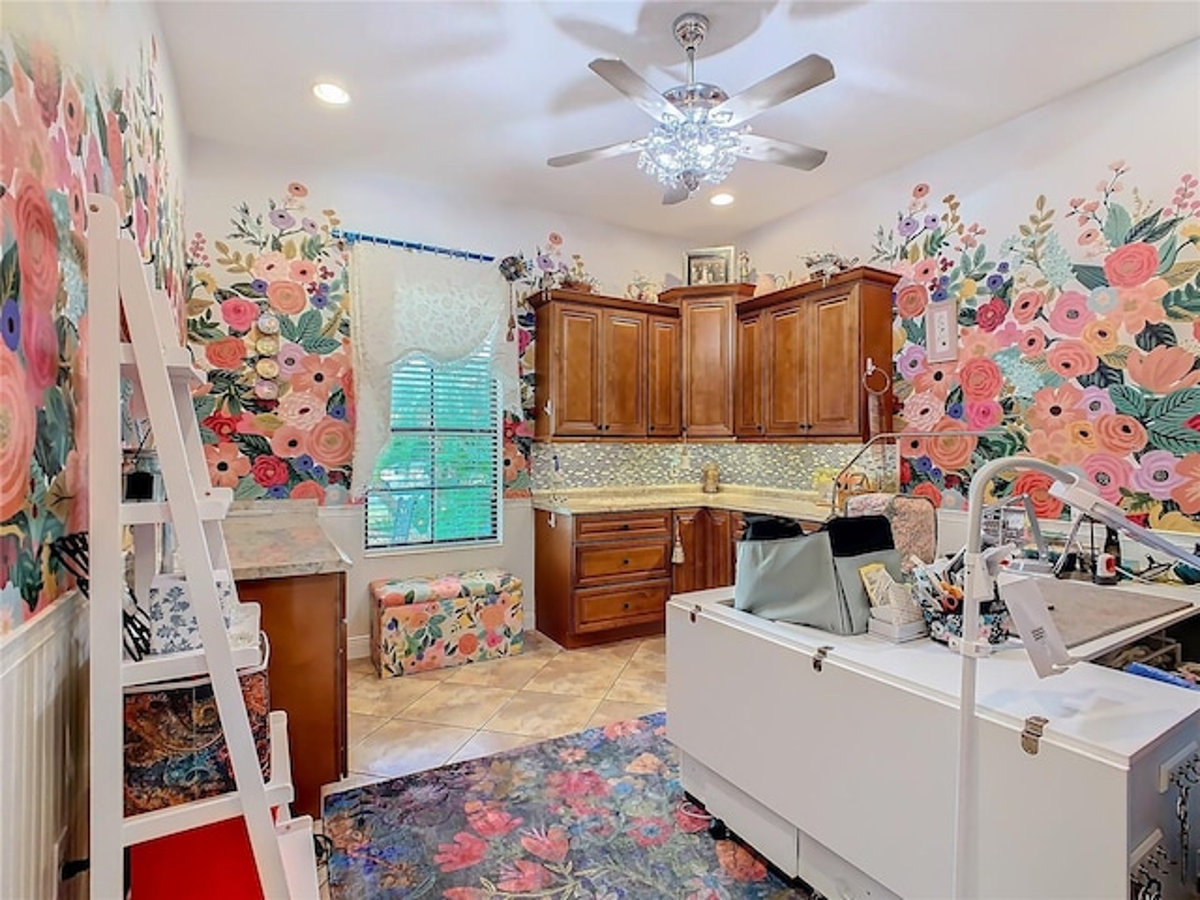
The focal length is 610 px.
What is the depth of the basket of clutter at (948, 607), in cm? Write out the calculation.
Edge pixels: (919, 604), (1005, 604)
Real span ≈ 25.0 cm
Apparent span = 1005 − 919 = 86 px
Distance from the camera = focal length × real span ÷ apparent span = 610 × 25.0 ÷ 86 = 177.3 cm
